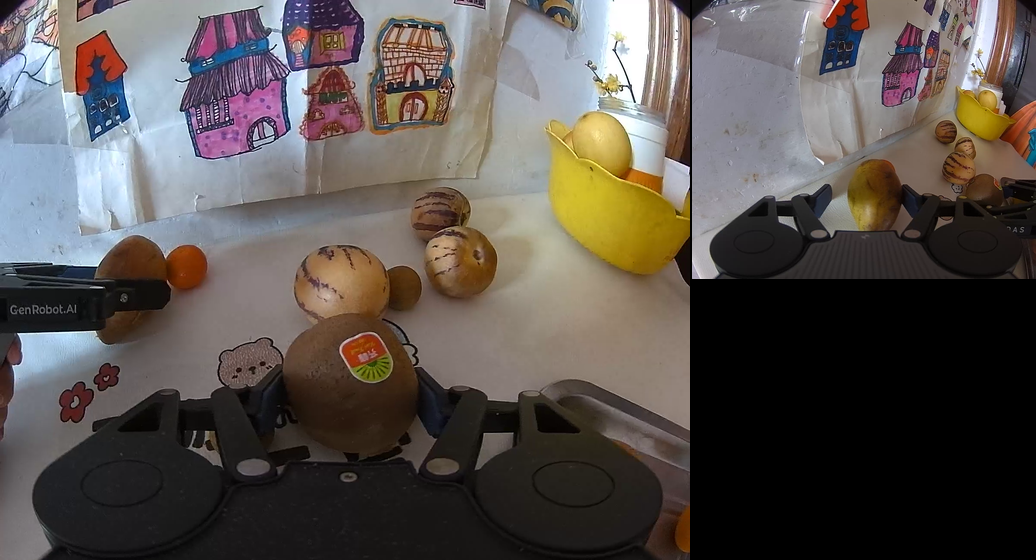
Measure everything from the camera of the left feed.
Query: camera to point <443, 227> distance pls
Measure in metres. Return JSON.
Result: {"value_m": 0.23}
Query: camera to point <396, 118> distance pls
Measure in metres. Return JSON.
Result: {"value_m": 0.23}
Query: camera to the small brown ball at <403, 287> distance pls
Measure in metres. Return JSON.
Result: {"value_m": 0.19}
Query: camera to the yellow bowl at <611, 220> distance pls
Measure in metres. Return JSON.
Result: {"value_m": 0.20}
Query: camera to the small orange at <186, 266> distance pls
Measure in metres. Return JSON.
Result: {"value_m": 0.20}
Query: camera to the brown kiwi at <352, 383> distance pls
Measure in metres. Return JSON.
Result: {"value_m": 0.10}
